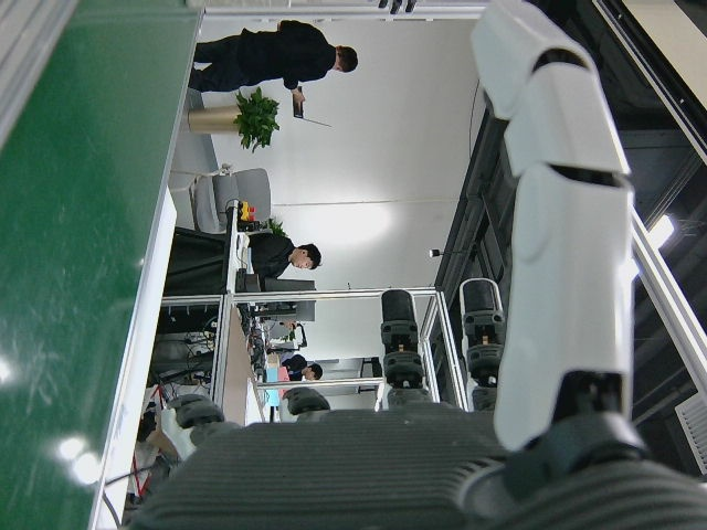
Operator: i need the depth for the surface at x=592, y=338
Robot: approximately 0.095 metres
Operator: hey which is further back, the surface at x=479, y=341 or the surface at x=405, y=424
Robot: the surface at x=479, y=341
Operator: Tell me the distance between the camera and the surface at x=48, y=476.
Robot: approximately 0.297 metres
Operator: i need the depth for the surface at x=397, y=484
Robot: approximately 0.095 metres
